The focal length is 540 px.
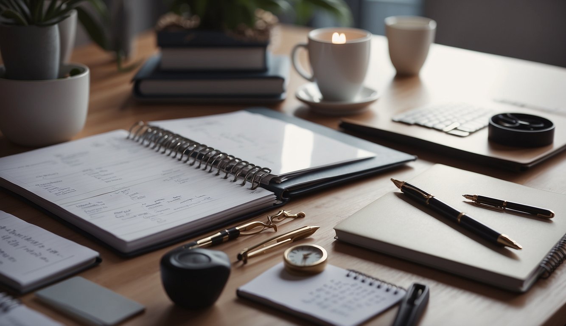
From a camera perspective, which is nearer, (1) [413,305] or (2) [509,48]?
(1) [413,305]

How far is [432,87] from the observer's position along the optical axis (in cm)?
130

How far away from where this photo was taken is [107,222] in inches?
25.7

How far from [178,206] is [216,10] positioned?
0.83 meters

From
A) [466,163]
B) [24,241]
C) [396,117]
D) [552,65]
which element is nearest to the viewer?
[24,241]

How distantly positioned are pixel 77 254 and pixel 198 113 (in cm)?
58

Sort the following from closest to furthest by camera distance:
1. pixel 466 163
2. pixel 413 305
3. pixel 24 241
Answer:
pixel 413 305 < pixel 24 241 < pixel 466 163

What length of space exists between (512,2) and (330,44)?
1830 mm

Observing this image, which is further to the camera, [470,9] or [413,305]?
[470,9]

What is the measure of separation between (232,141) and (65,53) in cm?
60

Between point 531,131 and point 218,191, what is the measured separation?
533 mm

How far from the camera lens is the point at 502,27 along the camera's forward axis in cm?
260

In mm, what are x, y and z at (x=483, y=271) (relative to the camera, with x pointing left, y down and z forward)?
(-211, 114, 564)

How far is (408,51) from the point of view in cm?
136

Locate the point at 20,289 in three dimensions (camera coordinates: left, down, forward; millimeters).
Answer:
(270, 130, 550)

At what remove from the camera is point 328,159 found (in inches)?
33.3

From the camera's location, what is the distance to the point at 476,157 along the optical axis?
0.89 meters

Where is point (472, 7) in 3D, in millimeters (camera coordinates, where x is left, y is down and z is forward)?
(-947, -778, 2672)

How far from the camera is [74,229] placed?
2.21ft

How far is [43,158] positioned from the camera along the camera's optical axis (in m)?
0.87

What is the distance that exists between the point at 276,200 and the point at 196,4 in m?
0.74

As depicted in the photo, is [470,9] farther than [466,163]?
Yes

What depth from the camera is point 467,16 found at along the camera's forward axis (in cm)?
270
